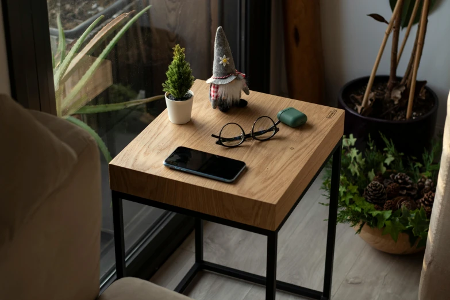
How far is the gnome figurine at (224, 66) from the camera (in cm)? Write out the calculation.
Edge pixels: (218, 26), (240, 107)
Physical size across the view: about 18.9 cm
Size in pixels = sqrt((240 - 218)^2 + (107 - 26)^2) = 84 px
Focal length: about 980 px
Distance from the camera = focal length * physical size / size in pixels = 980 * 18.9 / 84 = 220.5 cm
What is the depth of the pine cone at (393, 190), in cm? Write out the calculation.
Edge pixels: (391, 182), (391, 199)
Physical size across the view: about 4.7 cm
Size in pixels = 199 - 182 = 17 px
Distance from the camera = focal length * physical size / size in pixels = 980 * 4.7 / 17 = 270.9 cm
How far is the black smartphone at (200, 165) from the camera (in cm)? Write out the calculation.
Edge pixels: (168, 155), (241, 173)
Physical size across the view: about 15.8 cm
Size in pixels = sqrt((241 - 168)^2 + (173 - 155)^2) = 75 px
Distance from the camera = focal length * physical size / size in pixels = 980 * 15.8 / 75 = 206.5 cm
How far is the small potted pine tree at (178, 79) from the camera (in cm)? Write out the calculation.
Edge pixels: (179, 44), (175, 124)
Physical size across the view: about 17.9 cm
Size in pixels = sqrt((179 - 175)^2 + (124 - 44)^2) = 80 px
Distance from the camera = focal length * physical size / size in pixels = 980 * 17.9 / 80 = 219.3 cm
